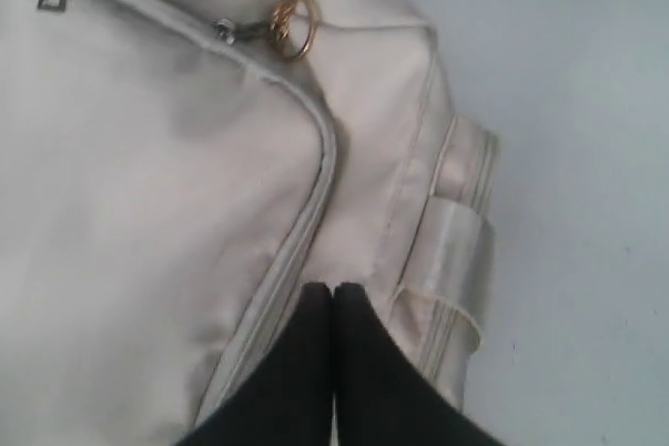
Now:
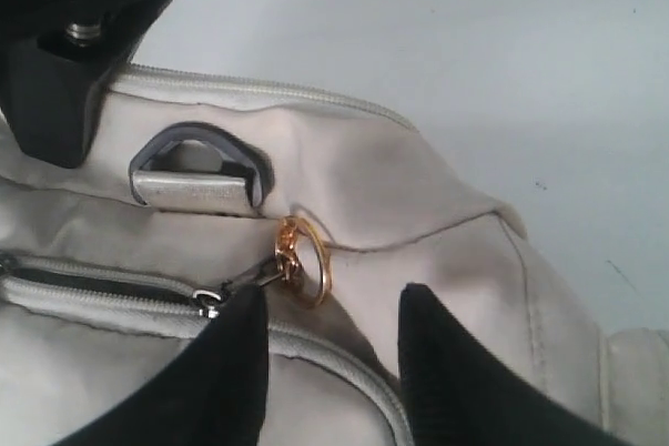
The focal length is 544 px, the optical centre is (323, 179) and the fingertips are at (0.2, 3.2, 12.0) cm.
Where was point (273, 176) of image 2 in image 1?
out of view
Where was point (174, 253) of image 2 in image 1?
out of view
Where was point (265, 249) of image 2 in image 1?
[264, 15]
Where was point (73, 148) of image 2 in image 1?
out of view
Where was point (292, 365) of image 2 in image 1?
[272, 88]
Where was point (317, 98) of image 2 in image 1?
out of view
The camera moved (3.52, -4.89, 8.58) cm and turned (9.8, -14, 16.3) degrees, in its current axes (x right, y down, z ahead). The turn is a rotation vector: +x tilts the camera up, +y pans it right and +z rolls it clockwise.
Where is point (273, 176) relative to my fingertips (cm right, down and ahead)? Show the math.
Match in image 1: out of view, so can't triangulate
Depth by eye: about 17.6 cm
Right of the camera = (x - centre x) * depth / focal length = (273 - 323) * 17.6 / 544 = -1.6 cm
Down from the camera = (y - centre y) * depth / focal length = (176 - 179) * 17.6 / 544 = -0.1 cm
Offset = (right, down, depth) - fingertips = (-1.6, -0.1, 17.6) - (0.2, 3.2, 12.0) = (-1.8, -3.3, 5.6) cm
If I closed now, would that point be between the fingertips? no
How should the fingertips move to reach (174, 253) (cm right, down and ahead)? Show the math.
Match in image 1: out of view, so can't triangulate
Depth by eye: about 17.7 cm
Right of the camera = (x - centre x) * depth / focal length = (174 - 323) * 17.7 / 544 = -4.8 cm
Down from the camera = (y - centre y) * depth / focal length = (253 - 179) * 17.7 / 544 = 2.4 cm
Offset = (right, down, depth) - fingertips = (-4.8, 2.4, 17.7) - (0.2, 3.2, 12.0) = (-5.0, -0.8, 5.7) cm
If I closed now, would that point be between the fingertips? no
